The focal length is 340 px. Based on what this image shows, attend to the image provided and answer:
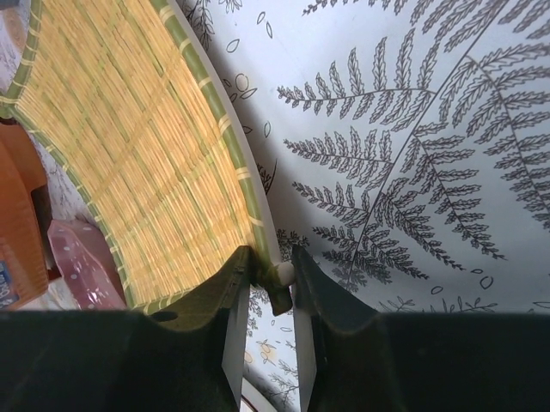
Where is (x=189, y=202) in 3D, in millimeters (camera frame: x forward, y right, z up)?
(173, -44, 4)

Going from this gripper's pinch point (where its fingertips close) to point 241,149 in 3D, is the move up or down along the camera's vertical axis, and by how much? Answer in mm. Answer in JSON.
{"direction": "up", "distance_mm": 42}

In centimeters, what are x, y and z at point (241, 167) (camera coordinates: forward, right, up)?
(12.9, -1.3, 1.6)

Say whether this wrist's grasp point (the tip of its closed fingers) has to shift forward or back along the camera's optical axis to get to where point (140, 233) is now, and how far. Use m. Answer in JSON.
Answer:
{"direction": "forward", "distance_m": 0.078}

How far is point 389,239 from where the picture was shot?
121mm

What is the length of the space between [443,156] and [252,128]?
0.250 ft

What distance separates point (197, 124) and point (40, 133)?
194 millimetres

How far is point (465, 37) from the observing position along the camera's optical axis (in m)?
0.08

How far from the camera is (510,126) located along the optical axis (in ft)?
0.28

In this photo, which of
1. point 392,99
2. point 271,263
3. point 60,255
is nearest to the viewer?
point 392,99

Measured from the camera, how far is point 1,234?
0.38m

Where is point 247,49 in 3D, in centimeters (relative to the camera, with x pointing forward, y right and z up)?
(12.8, -1.1, 6.1)

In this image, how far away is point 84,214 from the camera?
339mm

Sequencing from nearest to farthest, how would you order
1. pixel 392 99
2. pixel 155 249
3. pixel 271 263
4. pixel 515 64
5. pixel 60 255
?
pixel 515 64 → pixel 392 99 → pixel 271 263 → pixel 155 249 → pixel 60 255

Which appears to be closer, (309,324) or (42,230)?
(309,324)

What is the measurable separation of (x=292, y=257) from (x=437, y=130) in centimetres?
7.4

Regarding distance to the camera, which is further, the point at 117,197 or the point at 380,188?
the point at 117,197

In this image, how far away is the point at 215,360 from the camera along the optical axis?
0.231 feet

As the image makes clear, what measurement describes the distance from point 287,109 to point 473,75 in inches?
2.45

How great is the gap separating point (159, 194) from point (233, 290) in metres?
0.11

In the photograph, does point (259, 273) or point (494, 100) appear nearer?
point (494, 100)

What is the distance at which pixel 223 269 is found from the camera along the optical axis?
0.11 m

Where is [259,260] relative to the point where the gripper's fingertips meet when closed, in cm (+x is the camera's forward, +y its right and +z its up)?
(-1.4, -0.5, -0.1)

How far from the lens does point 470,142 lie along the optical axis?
9.2cm

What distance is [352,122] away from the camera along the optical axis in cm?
11.2

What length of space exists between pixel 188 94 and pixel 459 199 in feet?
0.36

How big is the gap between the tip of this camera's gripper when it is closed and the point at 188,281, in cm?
8.2
